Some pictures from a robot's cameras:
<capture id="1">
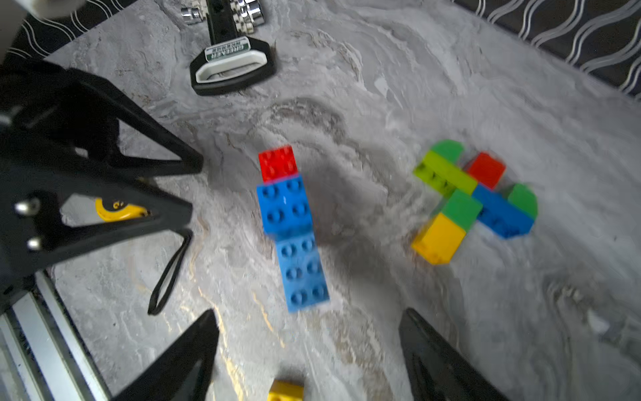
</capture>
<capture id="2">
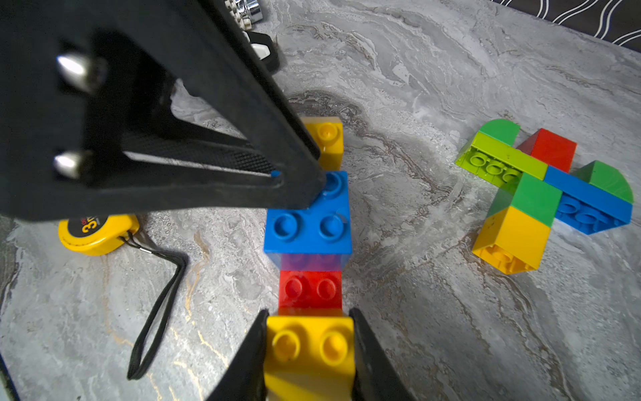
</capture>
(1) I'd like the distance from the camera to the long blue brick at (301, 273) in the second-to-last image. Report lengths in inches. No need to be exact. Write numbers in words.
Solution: Seven inches
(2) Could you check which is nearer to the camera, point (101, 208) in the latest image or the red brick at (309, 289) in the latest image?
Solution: Point (101, 208) in the latest image
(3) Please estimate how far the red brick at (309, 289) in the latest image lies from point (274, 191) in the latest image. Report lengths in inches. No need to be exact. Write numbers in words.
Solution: Two inches
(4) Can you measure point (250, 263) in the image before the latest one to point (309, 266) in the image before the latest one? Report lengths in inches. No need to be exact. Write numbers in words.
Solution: Five inches
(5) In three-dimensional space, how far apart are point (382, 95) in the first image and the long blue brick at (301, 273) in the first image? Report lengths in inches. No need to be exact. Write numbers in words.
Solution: Eleven inches
